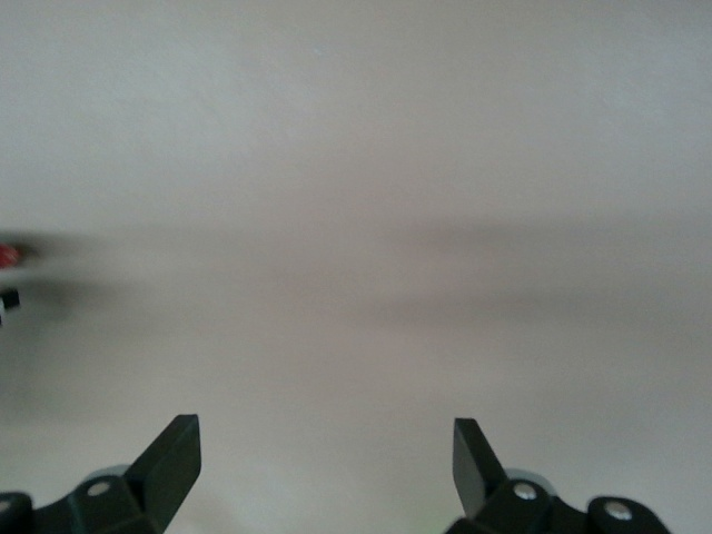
What's the distance from my viewpoint to the surface at [203, 191]?
Answer: 48.5 cm
What's the range from the camera to the surface at [334, 427]?
Answer: 56.4 cm
The surface at [69, 371] closer than 24 cm to the lens?
Answer: No
From where this photo was taken, how far away is the surface at [586, 241]?
Answer: 48.7 cm
Depth estimate for the surface at [228, 476], please.
Answer: 59.1 cm
What is the direct line distance between the surface at [203, 191] and the surface at [559, 300]?
Answer: 43.2 cm
What's the depth to the surface at [184, 229]?
Answer: 49.7 cm
